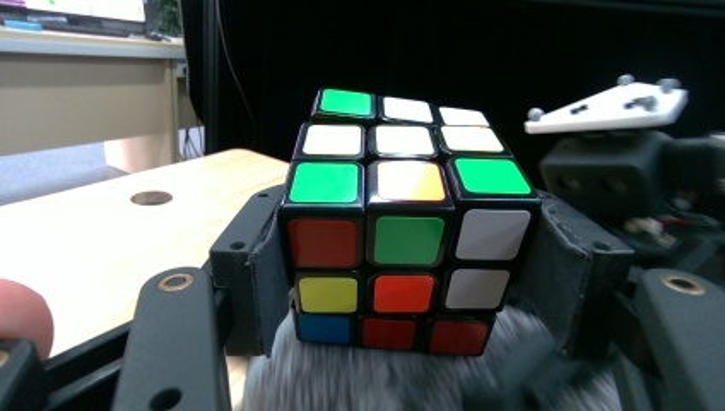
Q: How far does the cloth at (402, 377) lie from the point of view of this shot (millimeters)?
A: The camera is 121 millimeters from the cloth at (402, 377).
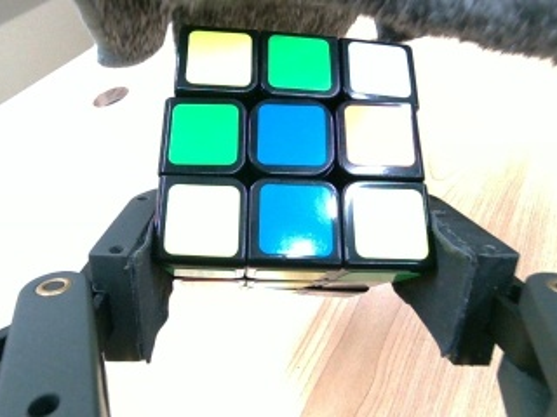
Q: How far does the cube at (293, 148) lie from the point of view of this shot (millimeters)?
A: The camera is 87 millimeters from the cube at (293, 148).
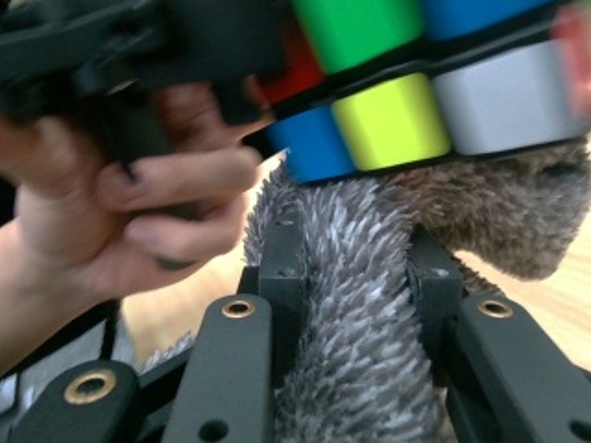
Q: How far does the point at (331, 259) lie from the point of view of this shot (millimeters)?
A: The camera is 80 millimeters from the point at (331, 259).
